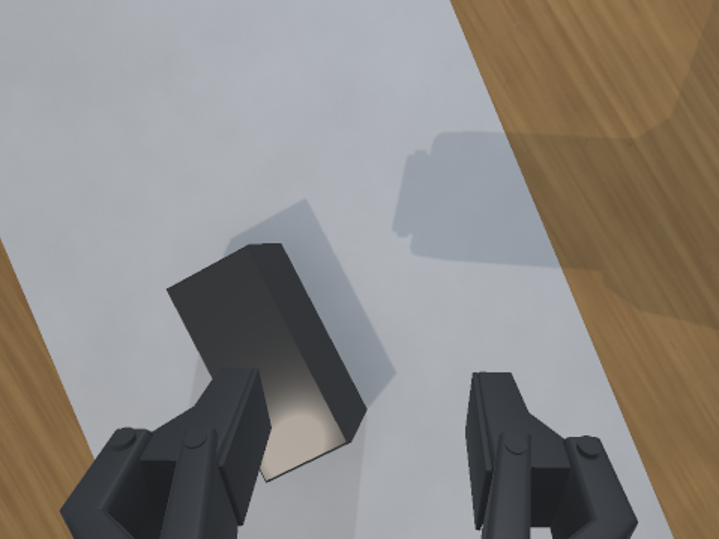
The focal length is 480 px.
The estimated depth of the block near (276, 340) from the camera is 202 mm.
Between the point at (54, 215) and the block near (276, 340), the distance is 149 mm.
The estimated depth of the point at (45, 60) from the camera is 258 mm.
The point at (403, 182) and the point at (57, 261) differ in depth, and the closer of them is the point at (403, 182).
The picture puts the point at (565, 395) at a depth of 220 mm.
Straight-line distance, the point at (326, 340) to the point at (57, 261): 149 mm.
